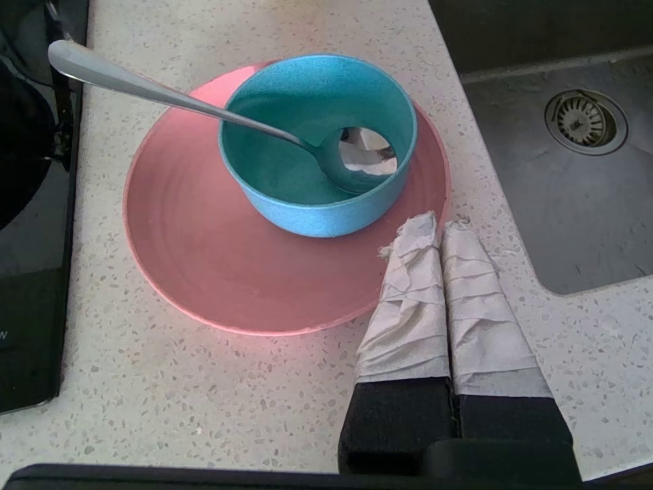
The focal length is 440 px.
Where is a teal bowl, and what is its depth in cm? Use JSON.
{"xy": [316, 94], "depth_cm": 29.8}
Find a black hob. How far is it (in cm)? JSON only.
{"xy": [17, 99], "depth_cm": 31.0}
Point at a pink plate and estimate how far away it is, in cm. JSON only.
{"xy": [264, 281], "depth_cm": 26.7}
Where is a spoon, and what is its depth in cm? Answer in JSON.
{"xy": [355, 155], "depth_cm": 27.5}
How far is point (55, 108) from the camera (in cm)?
32.3
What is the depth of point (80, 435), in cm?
23.8
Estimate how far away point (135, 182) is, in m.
0.267
